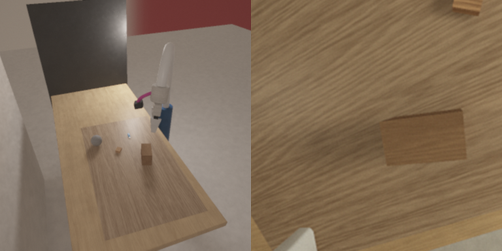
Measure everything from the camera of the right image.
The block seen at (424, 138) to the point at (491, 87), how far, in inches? roughly 4.1 in
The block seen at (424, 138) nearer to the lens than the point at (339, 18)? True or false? true
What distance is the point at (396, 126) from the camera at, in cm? roughly 21.3 cm
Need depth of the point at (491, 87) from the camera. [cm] roughly 23.4 cm
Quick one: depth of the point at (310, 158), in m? roughly 0.327 m
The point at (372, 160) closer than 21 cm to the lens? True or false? false
